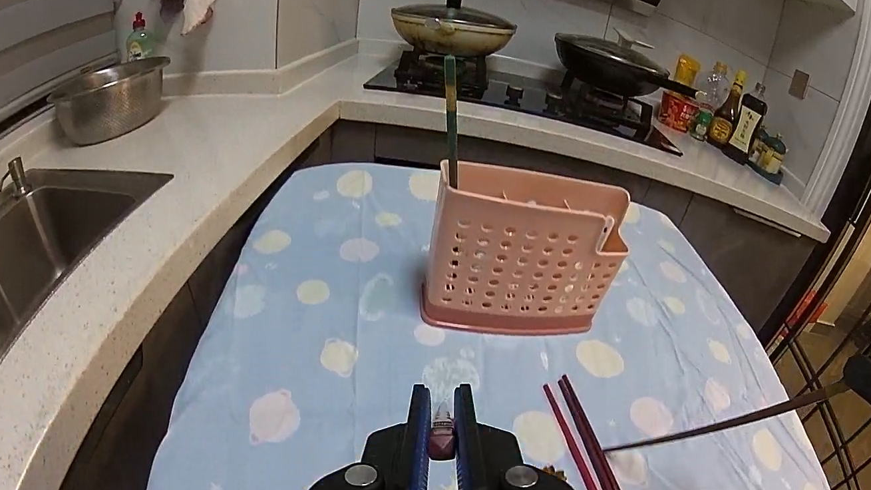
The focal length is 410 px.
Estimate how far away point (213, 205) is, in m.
0.396
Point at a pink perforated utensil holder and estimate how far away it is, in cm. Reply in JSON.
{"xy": [518, 263], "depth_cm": 35.0}
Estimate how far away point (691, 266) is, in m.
0.569
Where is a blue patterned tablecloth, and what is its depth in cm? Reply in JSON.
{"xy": [307, 362], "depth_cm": 33.7}
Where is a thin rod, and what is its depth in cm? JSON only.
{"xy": [719, 425], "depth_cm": 33.8}
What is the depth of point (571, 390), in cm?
35.5
